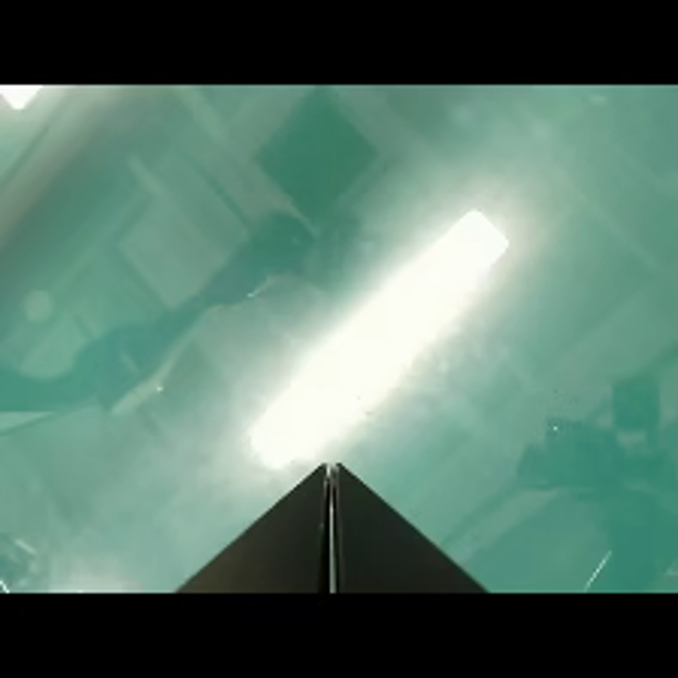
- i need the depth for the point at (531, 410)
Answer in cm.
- around 37.2 centimeters
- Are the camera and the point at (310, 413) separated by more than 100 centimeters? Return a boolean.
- false
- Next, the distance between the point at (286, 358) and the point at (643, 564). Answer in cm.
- around 22.4 centimeters
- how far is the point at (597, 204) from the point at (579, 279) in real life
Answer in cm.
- around 4.0 centimeters
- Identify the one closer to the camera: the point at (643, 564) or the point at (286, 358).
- the point at (643, 564)
